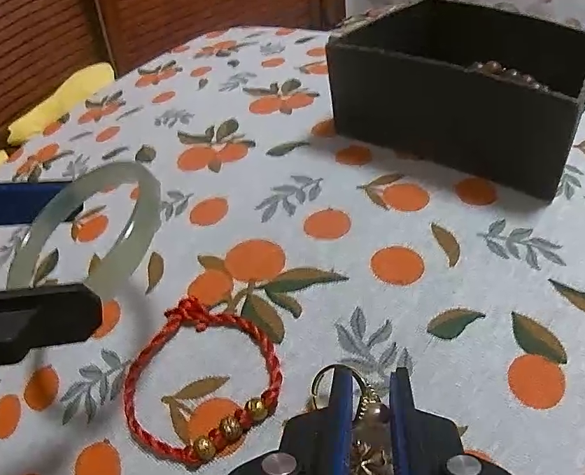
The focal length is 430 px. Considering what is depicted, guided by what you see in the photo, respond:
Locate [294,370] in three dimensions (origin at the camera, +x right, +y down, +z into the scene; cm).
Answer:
(0.0, 4.5, 14.4)

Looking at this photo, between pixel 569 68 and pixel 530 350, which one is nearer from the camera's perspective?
pixel 530 350

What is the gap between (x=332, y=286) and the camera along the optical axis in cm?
16.7

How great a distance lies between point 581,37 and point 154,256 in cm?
28.1

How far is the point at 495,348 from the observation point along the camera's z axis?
0.134m

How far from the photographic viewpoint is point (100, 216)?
232mm

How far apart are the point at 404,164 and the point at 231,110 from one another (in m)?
0.138

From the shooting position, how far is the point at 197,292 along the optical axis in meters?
0.177

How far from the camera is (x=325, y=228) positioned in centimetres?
19.1

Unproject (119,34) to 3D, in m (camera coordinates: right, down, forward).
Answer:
(-0.391, -0.439, 0.810)

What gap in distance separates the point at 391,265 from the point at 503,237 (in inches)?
2.04

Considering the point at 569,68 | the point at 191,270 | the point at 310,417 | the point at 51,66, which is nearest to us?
the point at 310,417

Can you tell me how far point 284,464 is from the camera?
0.077 metres

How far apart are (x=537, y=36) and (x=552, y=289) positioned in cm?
18.7

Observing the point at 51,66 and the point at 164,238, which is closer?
the point at 164,238

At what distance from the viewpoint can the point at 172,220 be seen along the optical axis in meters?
0.215

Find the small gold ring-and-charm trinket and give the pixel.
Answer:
(363, 445)

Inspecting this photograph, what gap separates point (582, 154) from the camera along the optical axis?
204 millimetres
